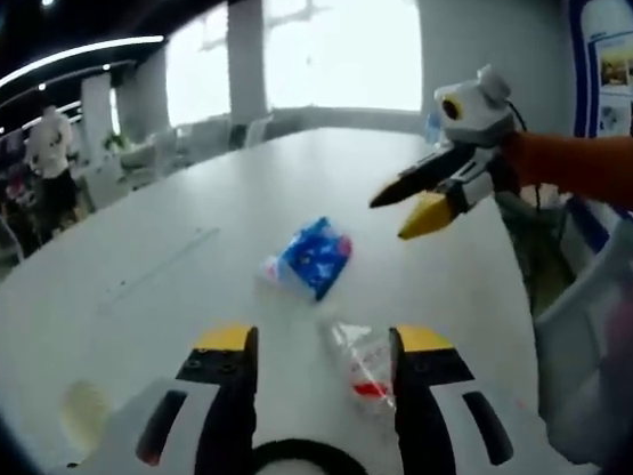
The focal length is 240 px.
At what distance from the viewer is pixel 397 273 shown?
33.4 cm

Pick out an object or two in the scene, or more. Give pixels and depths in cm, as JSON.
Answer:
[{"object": "plastic bag", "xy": [365, 361], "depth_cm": 16.8}, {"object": "worktop", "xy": [177, 233], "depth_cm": 45.8}, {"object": "tissue pack", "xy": [309, 259], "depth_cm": 34.0}]

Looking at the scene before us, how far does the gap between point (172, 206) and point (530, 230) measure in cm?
214.3

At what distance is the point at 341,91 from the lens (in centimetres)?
214.4

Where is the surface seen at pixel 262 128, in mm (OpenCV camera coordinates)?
(-342, -683, 1393)

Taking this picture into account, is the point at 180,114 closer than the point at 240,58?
No

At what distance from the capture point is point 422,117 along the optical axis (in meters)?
1.84

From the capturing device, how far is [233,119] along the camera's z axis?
9.351 feet

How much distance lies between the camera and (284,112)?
252.1 centimetres

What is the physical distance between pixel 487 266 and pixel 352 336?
282mm

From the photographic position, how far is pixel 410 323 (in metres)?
0.26

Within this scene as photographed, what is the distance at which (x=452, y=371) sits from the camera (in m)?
0.07

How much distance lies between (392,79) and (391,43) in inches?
14.76

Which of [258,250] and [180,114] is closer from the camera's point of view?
[258,250]

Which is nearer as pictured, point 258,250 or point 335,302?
point 335,302

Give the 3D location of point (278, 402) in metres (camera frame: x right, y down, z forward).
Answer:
(-0.035, 0.152, 0.184)

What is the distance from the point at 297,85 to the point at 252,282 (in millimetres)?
2640

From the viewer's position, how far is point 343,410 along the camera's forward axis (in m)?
0.18
